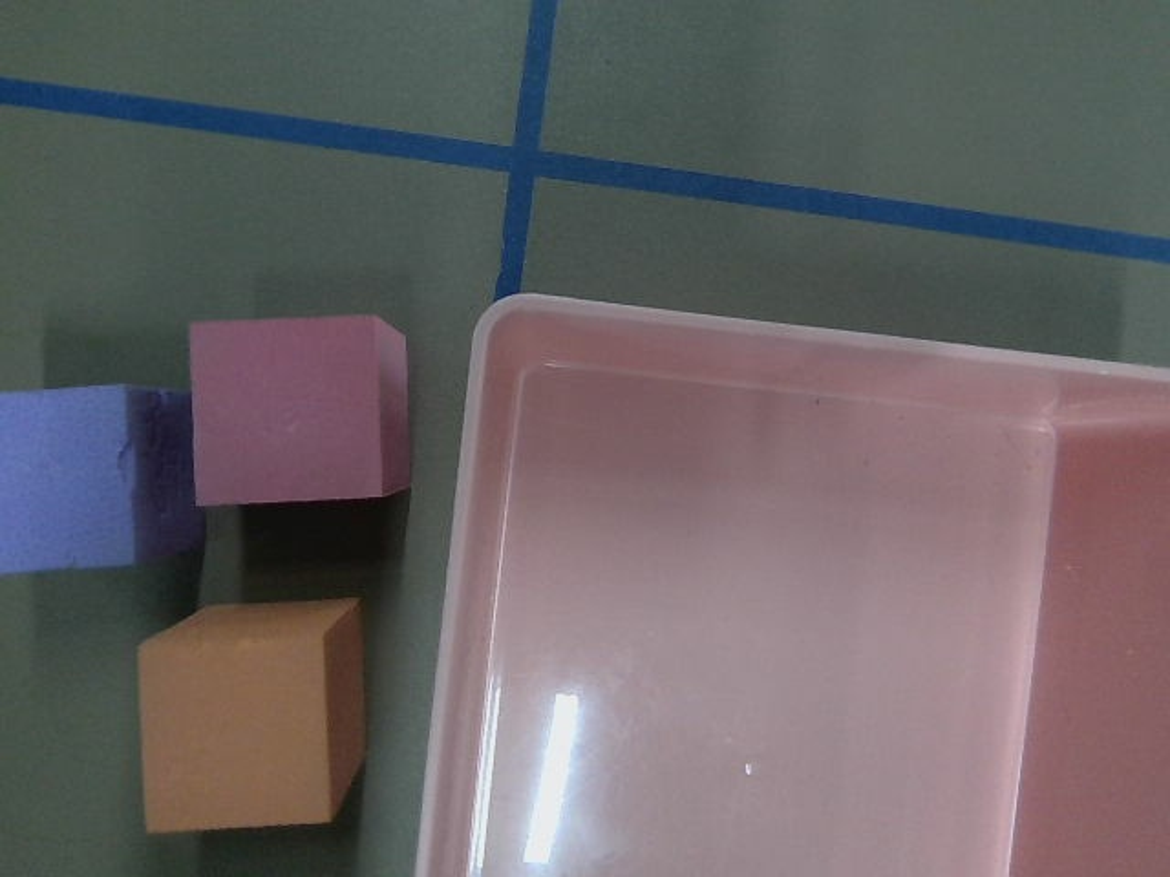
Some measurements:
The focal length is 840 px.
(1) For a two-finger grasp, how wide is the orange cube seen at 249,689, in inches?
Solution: 3.0
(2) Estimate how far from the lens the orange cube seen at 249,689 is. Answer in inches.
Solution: 10.7
